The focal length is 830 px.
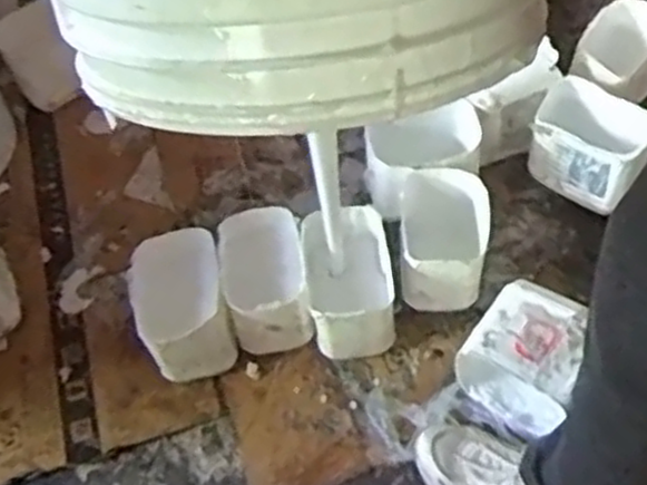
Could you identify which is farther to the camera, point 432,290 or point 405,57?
point 432,290

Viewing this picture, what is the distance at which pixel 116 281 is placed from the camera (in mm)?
1191

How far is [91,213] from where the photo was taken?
124.0 cm

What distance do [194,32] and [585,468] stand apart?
549 millimetres

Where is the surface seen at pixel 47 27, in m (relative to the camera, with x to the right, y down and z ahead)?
(-0.426, -0.332, 1.287)

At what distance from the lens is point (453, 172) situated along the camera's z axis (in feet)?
3.633

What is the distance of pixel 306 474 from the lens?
101.7 cm

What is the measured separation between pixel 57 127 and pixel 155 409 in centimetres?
51.4

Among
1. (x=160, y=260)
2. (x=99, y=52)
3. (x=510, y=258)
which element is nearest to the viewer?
(x=99, y=52)

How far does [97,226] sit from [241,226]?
25.0 cm

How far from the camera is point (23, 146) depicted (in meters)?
1.336

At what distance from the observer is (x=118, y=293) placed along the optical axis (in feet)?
3.863

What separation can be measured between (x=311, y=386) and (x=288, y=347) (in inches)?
2.41

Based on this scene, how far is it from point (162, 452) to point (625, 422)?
23.58 inches

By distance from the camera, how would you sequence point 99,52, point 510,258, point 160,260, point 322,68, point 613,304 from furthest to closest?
point 510,258
point 160,260
point 613,304
point 99,52
point 322,68

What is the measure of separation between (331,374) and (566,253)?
0.366 m

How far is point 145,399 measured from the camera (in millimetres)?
1093

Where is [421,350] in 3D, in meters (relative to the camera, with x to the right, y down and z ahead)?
(0.129, 0.143, 1.100)

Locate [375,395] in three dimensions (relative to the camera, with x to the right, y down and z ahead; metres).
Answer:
(0.067, 0.195, 1.067)

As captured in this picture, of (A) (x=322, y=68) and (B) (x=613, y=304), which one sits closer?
(A) (x=322, y=68)

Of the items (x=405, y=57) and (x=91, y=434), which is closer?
(x=405, y=57)

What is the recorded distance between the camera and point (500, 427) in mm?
1032

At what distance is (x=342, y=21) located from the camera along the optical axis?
433mm
